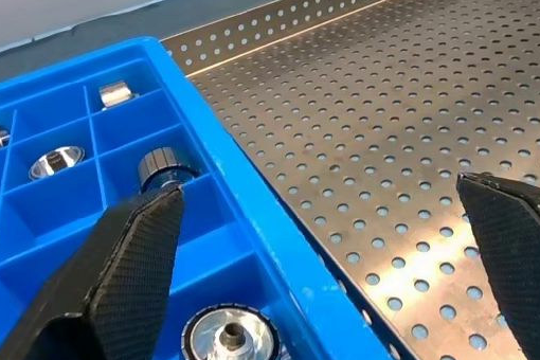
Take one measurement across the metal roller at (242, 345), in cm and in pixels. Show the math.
True span ≈ 3.4 cm
Endpoints: (181, 345), (280, 345)
Span in pixels = 280 − 181 = 99 px
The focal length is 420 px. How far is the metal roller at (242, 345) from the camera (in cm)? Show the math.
Depth = focal length × true span / span in pixels = 420 × 3.4 / 99 = 14.4 cm
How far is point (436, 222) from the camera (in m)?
0.22
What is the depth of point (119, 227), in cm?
7.6
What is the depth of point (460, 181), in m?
0.11
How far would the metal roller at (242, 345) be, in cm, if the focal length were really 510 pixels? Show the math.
Depth = focal length × true span / span in pixels = 510 × 3.4 / 99 = 17.5 cm
